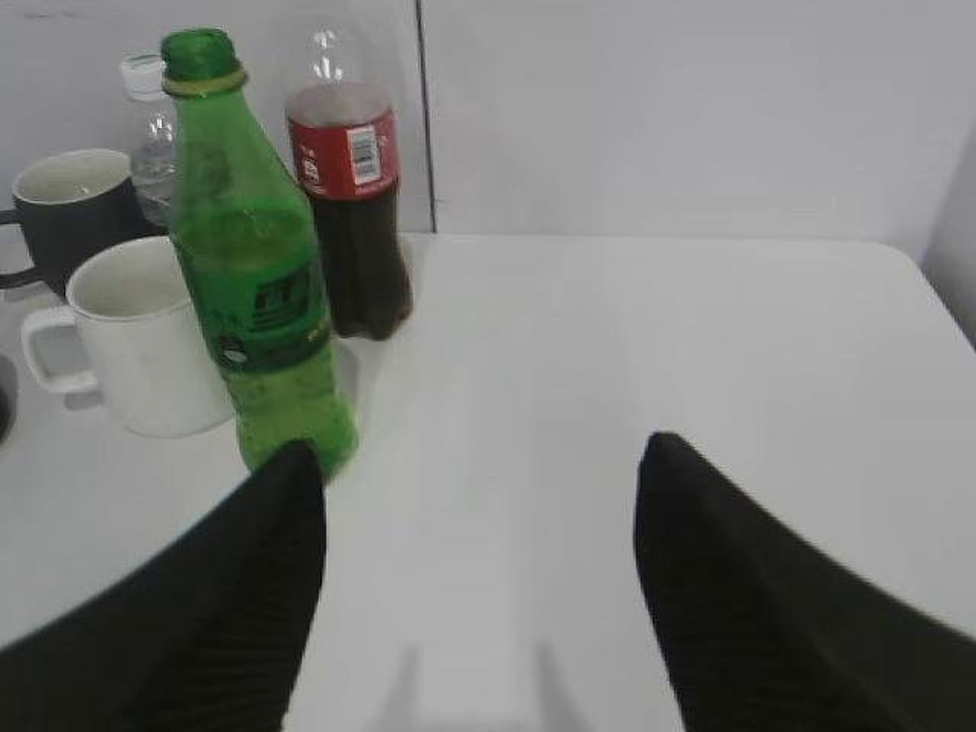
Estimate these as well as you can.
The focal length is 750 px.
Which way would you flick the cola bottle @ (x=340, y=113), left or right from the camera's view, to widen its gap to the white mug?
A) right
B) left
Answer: A
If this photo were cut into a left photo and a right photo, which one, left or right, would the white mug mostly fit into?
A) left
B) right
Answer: A
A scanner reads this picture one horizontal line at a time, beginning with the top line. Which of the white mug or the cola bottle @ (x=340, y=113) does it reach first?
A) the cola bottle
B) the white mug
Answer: A
